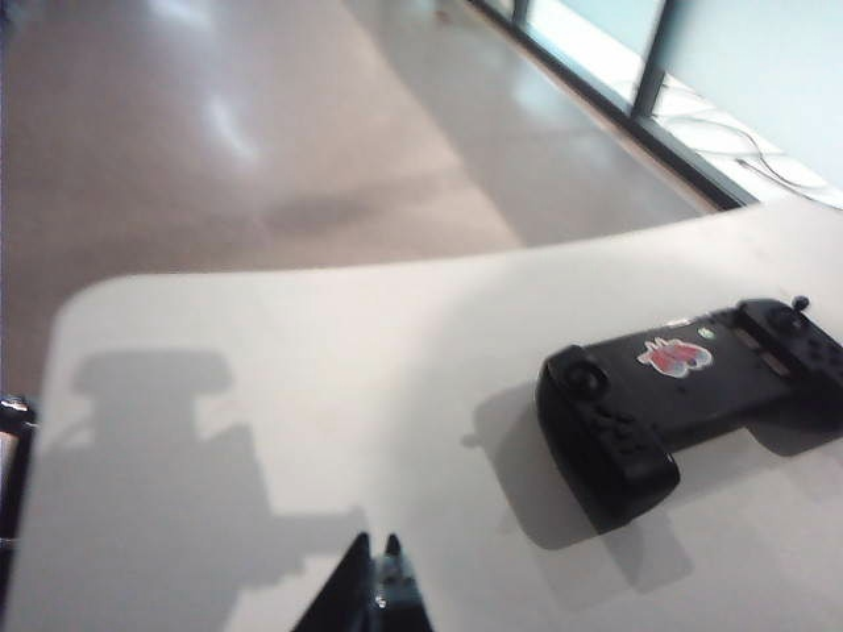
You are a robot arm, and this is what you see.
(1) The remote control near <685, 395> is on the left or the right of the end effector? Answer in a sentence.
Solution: With respect to the fingers, the remote control near <685, 395> is located on the right.
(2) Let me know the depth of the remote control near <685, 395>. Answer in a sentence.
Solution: Seen from the camera, the remote control near <685, 395> lies at a depth of 380mm.
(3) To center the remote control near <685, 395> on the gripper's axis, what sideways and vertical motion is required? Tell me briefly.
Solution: Go 167mm right and 148mm down.
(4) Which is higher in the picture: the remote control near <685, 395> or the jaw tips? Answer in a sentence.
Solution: In the picture, the remote control near <685, 395> appears higher than the jaw tips.
